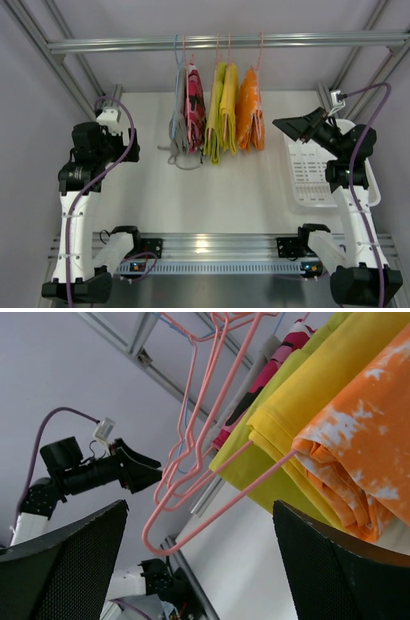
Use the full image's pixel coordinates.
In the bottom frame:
In this image, the trousers at pixel [362, 463] sits on the gripper's right.
Only counting the approach direction, the trousers at pixel [362, 463] is forward of the fingertip plane by 0.055 m.
